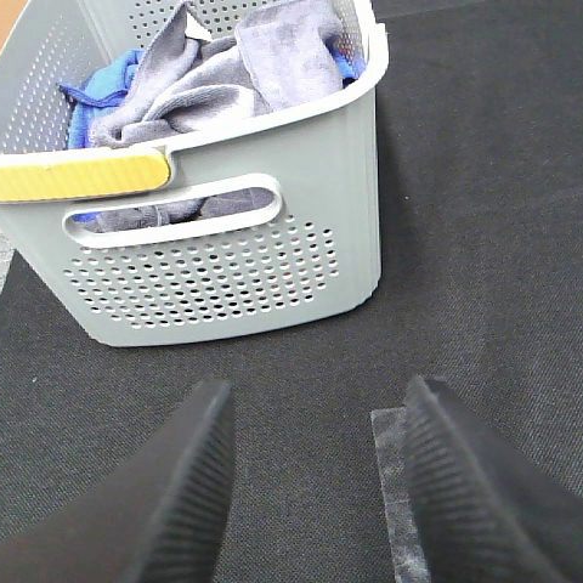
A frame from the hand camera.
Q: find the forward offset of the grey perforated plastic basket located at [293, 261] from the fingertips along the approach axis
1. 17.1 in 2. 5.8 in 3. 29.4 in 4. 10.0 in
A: 4. 10.0 in
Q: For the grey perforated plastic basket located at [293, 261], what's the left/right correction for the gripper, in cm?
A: Left by 1.2 cm.
